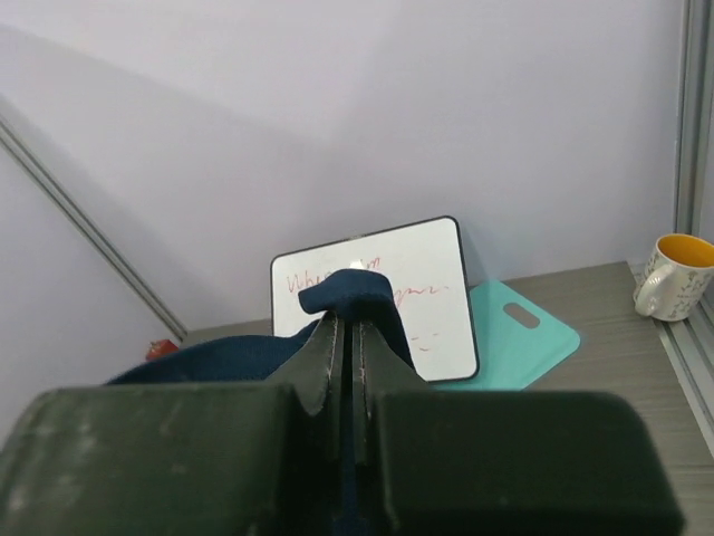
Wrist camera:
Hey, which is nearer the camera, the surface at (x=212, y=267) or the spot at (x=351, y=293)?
spot at (x=351, y=293)

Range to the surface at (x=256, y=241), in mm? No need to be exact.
974

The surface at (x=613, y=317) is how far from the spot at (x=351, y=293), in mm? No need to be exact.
765

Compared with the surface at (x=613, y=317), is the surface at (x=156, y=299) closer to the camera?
No

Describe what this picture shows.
A gripper holds up a piece of dark navy cloth in front of a small whiteboard with red writing, with a teal cutting board and a patterned mug on a grey wood-look surface against pale walls.

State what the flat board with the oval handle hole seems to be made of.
Plastic

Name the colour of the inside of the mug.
Yellow-orange

